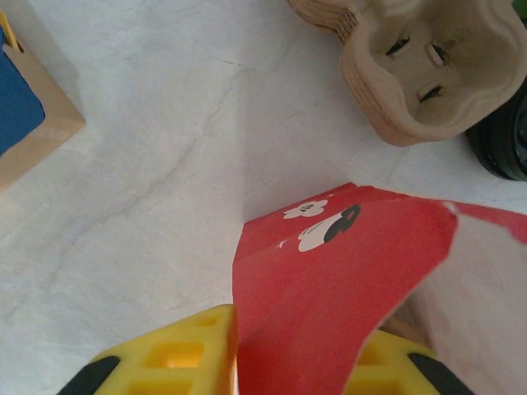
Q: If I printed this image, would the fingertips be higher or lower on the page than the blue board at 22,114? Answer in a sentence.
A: In the image, the fingertips appear lower than the blue board at 22,114.
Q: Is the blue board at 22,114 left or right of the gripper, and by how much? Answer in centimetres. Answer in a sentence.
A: The lateral move that lines the hand up with the blue board at 22,114 is 17.8 centimetres to the left.
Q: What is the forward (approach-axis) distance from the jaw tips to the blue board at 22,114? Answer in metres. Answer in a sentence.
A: Ignoring sideways offset, the blue board at 22,114 is ahead of the fingertips along the gripper's axis by 0.177 metres.
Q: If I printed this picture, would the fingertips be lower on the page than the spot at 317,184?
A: Yes.
